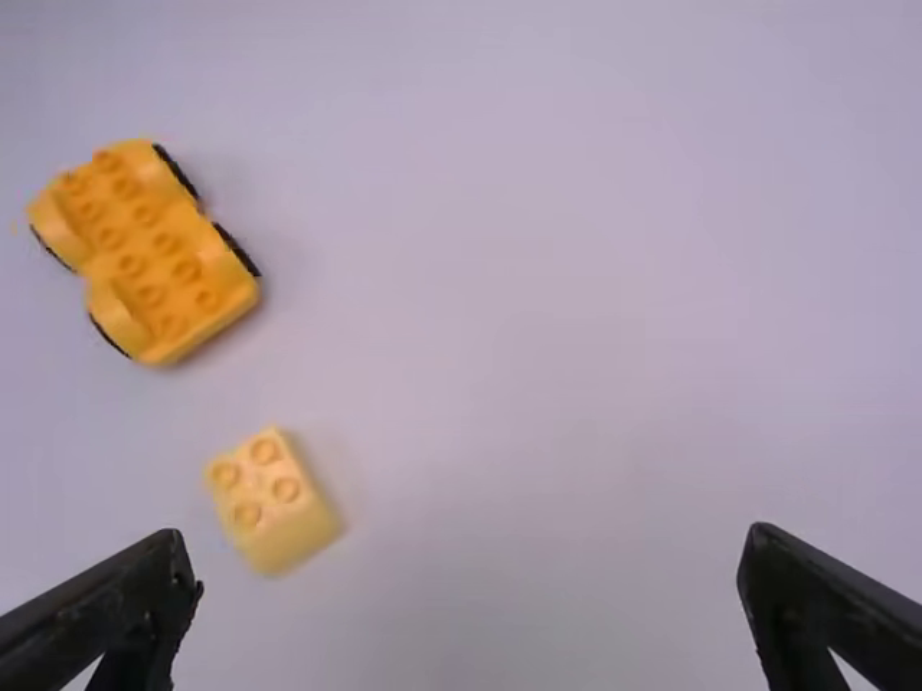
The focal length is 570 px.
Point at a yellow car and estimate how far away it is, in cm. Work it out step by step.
Location: (170, 279)
Edges: (87, 289), (199, 212)
Size in pixels = √((199 - 87)² + (289 - 212)²) = 136 px
Real size ≈ 5.2 cm
Depth = focal length × real size / size in pixels = 570 × 5.2 / 136 = 21.8 cm
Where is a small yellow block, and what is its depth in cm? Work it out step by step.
Location: (280, 521)
Edges: (234, 452), (305, 558)
Size in pixels = √((305 - 234)² + (558 - 452)²) = 128 px
Real size ≈ 4.7 cm
Depth = focal length × real size / size in pixels = 570 × 4.7 / 128 = 20.9 cm
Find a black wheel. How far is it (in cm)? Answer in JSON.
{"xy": [162, 151], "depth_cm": 23.9}
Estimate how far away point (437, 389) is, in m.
0.236
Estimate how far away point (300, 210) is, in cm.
25.6
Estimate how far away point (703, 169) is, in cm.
26.6
